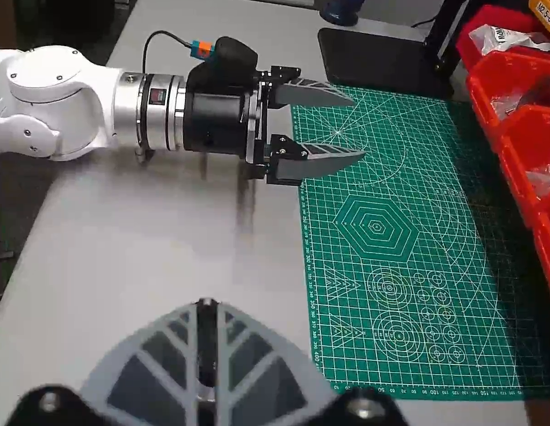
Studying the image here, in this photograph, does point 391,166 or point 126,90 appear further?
point 391,166

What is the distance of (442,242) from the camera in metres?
0.51

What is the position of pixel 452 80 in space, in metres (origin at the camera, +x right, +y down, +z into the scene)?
(0.291, -0.213, 0.728)

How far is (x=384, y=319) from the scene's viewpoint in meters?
0.43

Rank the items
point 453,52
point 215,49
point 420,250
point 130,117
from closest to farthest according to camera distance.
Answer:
point 215,49, point 130,117, point 420,250, point 453,52

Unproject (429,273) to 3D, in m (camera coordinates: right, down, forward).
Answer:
(0.161, 0.063, 0.475)

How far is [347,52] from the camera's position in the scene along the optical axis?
714 mm

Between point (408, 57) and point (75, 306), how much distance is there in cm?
63.5

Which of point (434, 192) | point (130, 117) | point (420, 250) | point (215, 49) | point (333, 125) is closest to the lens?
point (215, 49)

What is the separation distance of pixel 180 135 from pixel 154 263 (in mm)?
126

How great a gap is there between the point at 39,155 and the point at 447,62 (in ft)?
1.95

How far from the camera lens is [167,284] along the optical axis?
40.6 cm

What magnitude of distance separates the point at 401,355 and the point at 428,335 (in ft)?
0.12

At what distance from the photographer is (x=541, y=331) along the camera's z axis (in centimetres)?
45.8

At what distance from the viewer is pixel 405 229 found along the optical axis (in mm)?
508

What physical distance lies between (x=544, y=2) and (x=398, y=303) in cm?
42.7

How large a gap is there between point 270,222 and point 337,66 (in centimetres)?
32.9

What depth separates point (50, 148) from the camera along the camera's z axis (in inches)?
15.32

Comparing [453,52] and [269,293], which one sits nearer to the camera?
[269,293]

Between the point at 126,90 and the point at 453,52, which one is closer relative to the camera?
the point at 126,90

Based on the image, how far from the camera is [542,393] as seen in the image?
0.41 m

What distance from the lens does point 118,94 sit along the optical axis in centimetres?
38.5

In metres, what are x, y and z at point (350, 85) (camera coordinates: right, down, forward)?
(0.116, -0.189, 0.667)
